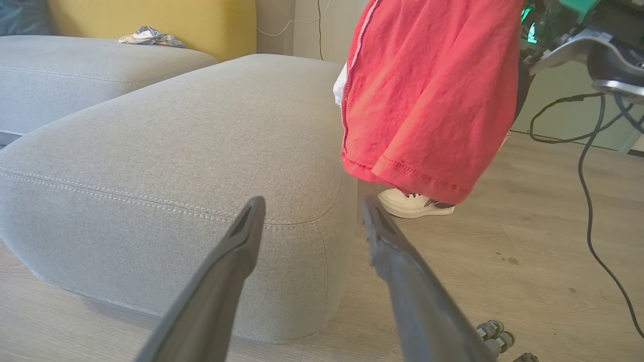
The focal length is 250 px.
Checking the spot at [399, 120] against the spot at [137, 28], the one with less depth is the spot at [399, 120].
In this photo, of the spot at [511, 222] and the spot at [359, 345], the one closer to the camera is the spot at [359, 345].
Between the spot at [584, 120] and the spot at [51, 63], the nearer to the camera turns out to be the spot at [51, 63].
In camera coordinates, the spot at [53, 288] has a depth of 490 millimetres.
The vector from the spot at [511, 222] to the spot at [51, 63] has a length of 1616 millimetres.
